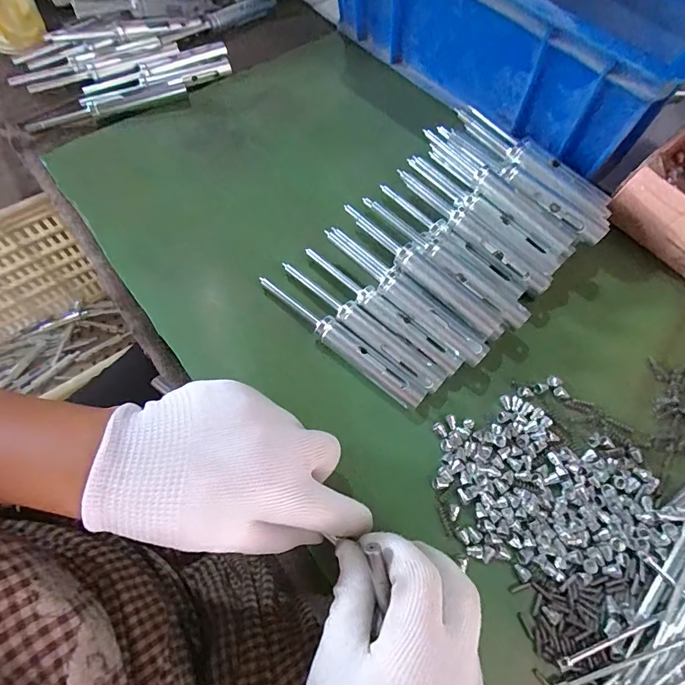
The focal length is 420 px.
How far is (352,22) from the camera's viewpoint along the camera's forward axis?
433 mm

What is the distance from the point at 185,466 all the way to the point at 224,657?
10.07 inches

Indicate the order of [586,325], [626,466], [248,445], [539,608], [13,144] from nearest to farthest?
[248,445] < [539,608] < [626,466] < [586,325] < [13,144]

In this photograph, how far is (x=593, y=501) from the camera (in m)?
0.266

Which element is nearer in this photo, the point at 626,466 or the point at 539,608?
the point at 539,608

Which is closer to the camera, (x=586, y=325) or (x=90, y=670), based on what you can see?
(x=90, y=670)

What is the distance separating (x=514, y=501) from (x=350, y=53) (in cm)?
46.2

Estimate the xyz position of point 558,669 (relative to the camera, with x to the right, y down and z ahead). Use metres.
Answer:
(0.119, 0.180, 0.231)

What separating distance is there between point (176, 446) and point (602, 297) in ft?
1.077

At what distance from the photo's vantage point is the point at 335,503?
219 mm

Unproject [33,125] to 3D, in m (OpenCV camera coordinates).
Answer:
(-0.278, -0.195, 0.377)

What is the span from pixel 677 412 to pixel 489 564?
0.175 meters

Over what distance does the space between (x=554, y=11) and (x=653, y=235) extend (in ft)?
0.604

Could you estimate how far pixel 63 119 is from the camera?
380 millimetres

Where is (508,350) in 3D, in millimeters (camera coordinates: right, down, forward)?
(124, 6, 313)

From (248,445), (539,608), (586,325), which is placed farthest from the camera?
(586,325)

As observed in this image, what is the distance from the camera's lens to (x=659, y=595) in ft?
0.805

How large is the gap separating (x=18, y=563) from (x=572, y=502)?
12.32 inches

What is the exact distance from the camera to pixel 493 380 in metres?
0.304

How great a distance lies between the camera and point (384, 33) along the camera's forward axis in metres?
0.415

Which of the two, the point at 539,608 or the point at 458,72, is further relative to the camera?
the point at 458,72

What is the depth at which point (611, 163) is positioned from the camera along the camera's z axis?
1.217ft

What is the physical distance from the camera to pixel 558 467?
27.6 centimetres
